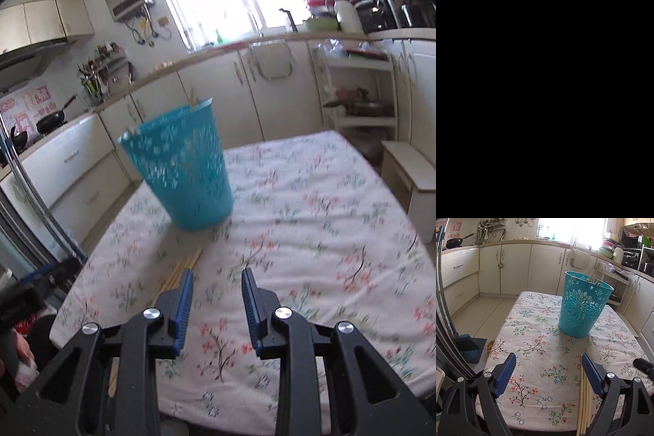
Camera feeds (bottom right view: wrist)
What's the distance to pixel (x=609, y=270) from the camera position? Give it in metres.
Roughly 0.723m
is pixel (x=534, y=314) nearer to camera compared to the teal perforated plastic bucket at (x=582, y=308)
No
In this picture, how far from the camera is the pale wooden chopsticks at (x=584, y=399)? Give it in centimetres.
Roughly 14.4cm
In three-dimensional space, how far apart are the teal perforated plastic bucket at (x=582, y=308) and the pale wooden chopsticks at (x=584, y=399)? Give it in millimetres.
Roughly 187mm
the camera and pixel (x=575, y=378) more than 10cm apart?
Yes
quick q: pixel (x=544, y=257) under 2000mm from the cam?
Yes
